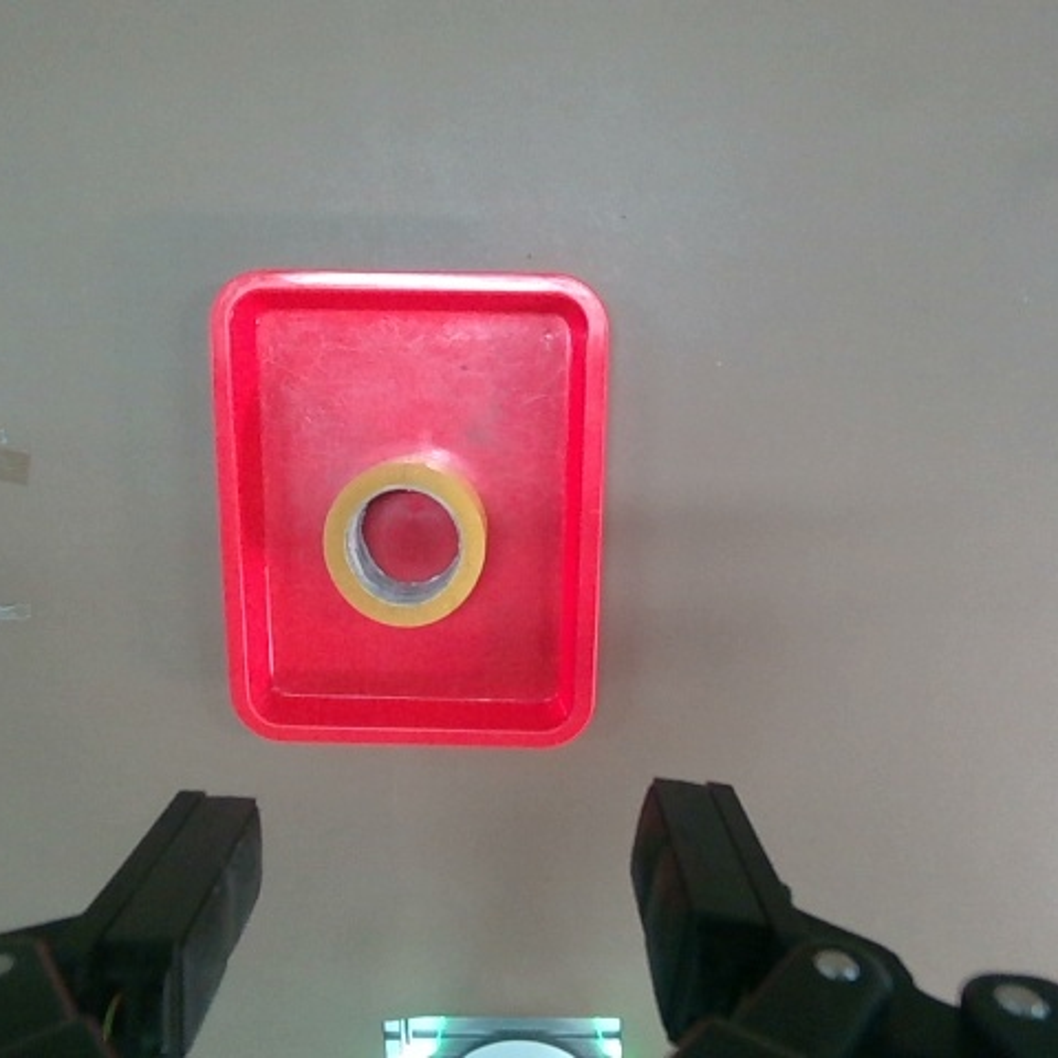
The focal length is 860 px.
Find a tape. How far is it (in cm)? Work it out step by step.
Location: (406, 605)
Endpoints: (404, 459), (404, 627)
Apparent size = 627 − 459 = 168 px
Actual size ≈ 11.5 cm
Distance from the camera = focal length × actual size ÷ apparent size = 860 × 11.5 ÷ 168 = 58.9 cm
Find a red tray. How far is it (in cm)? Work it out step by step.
Location: (446, 395)
Endpoints: (402, 741), (411, 276)
Apparent size = √((411 − 402)² + (741 − 276)²) = 465 px
Actual size ≈ 32.8 cm
Distance from the camera = focal length × actual size ÷ apparent size = 860 × 32.8 ÷ 465 = 60.7 cm
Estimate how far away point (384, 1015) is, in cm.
70.9
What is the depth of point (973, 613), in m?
0.62
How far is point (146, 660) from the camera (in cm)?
64.8
